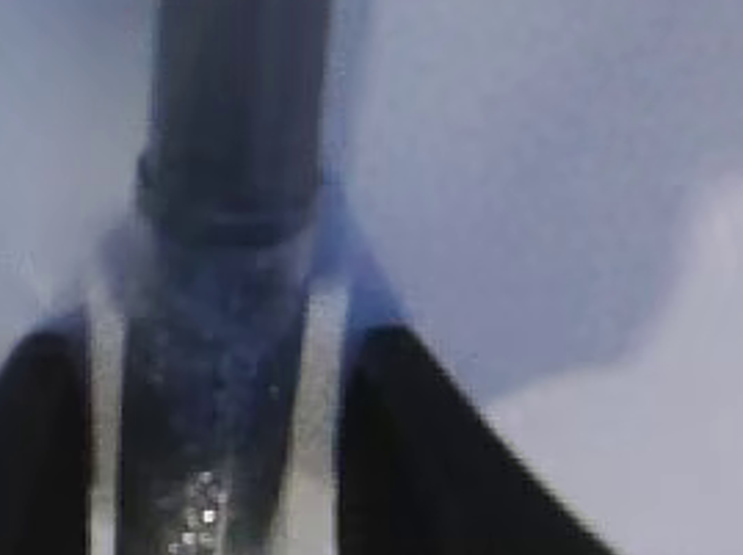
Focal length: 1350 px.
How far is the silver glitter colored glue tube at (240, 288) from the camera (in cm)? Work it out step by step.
Physical size ≈ 1.5 cm
Edge pixels: (125, 276), (304, 295)
Size in the image = sqrt((304 - 125)^2 + (295 - 276)^2) = 180 px
Distance from the camera = focal length * physical size / size in the image = 1350 * 1.5 / 180 = 11.2 cm
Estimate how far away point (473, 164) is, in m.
0.111
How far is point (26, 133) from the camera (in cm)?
11.2
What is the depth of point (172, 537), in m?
0.116
